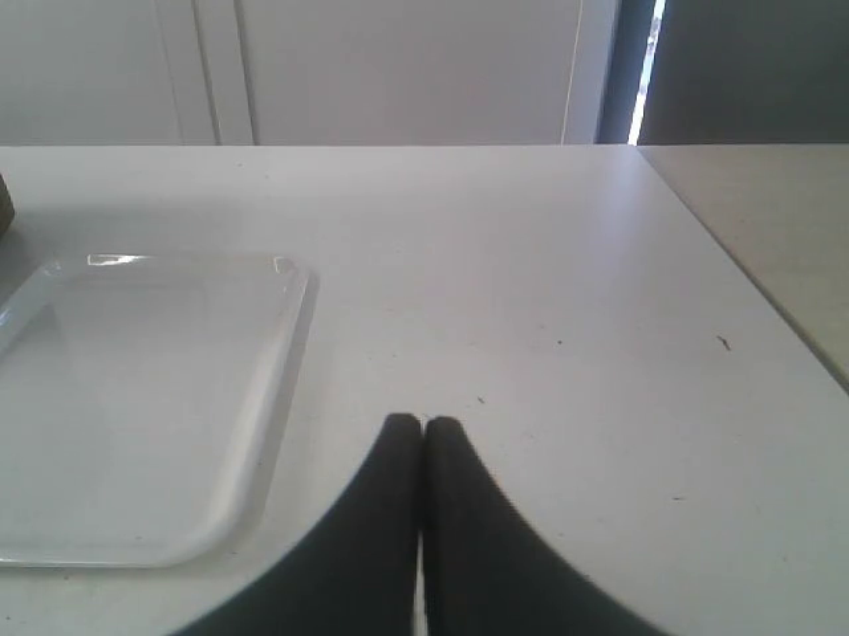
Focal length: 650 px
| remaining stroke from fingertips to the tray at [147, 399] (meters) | 0.231 |
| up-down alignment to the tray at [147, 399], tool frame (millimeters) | down 117 |
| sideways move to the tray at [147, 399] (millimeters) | left 154 |
